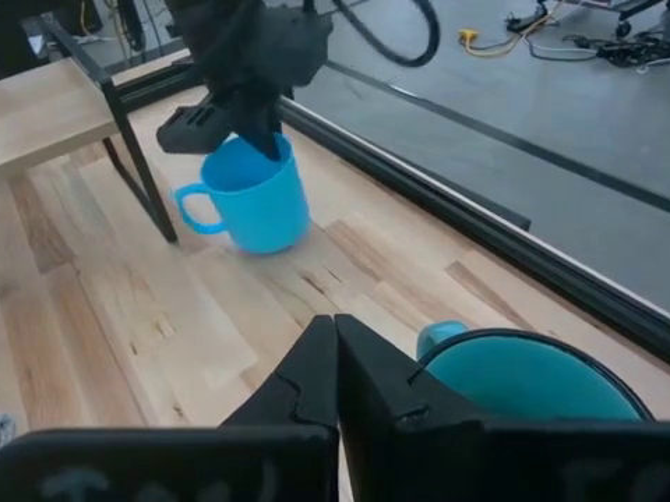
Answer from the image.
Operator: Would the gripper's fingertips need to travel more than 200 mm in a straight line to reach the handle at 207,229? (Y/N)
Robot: Y
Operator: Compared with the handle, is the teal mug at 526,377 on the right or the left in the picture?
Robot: right
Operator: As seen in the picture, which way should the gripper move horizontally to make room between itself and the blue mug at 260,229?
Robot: right
